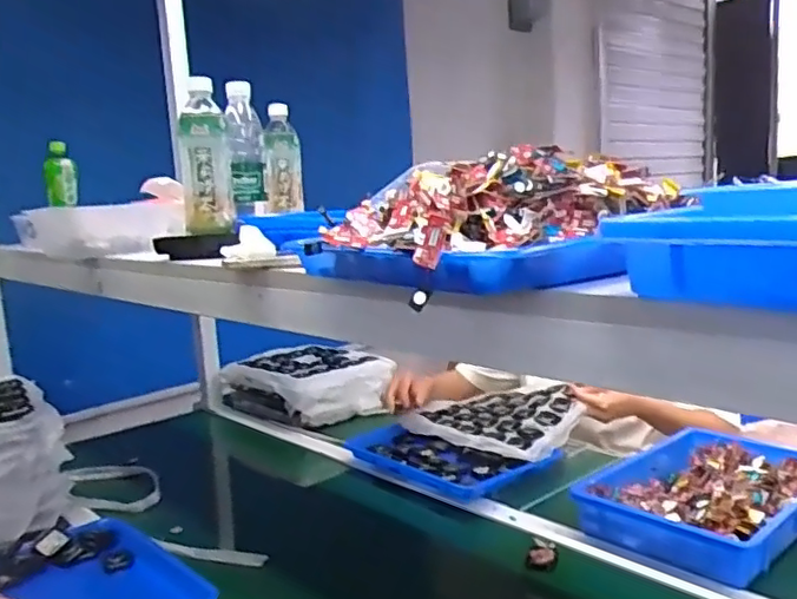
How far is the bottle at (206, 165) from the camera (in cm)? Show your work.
Endpoints: (197, 76), (212, 234)
Actual span ≈ 20.3 cm
Span in the image = √((212 − 197)² + (234 − 76)²) = 159 px
Focal length ≈ 700 px
Distance = focal length × actual span / span in the image = 700 × 20.3 / 159 = 89.4 cm
